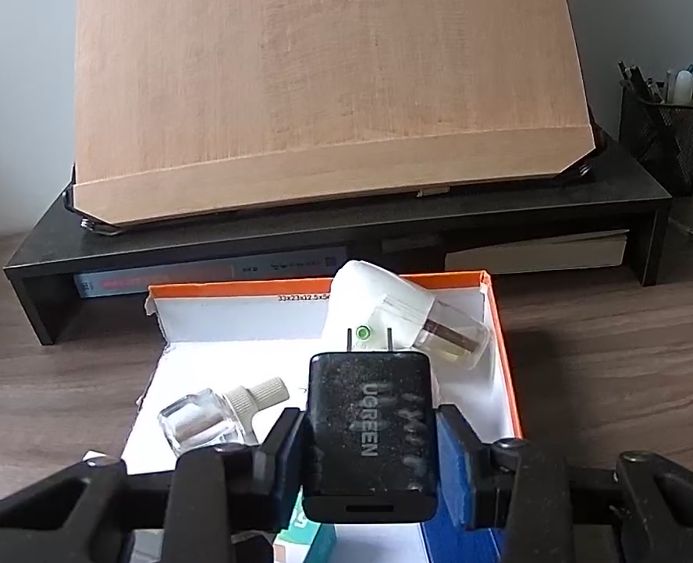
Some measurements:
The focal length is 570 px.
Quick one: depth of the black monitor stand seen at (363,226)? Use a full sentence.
The camera is separated from the black monitor stand seen at (363,226) by 370 millimeters.
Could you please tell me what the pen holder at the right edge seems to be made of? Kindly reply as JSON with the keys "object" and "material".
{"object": "pen holder", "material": "metal mesh"}
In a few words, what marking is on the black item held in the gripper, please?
The word "UGREEN"
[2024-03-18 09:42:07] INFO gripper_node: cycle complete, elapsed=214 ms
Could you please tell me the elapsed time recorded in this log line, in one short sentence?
The recorded elapsed time is 214 ms.
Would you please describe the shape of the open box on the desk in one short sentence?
The open box is rectangular.
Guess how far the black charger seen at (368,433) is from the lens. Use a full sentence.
In this image, the depth of the black charger seen at (368,433) is roughly 131 millimeters.
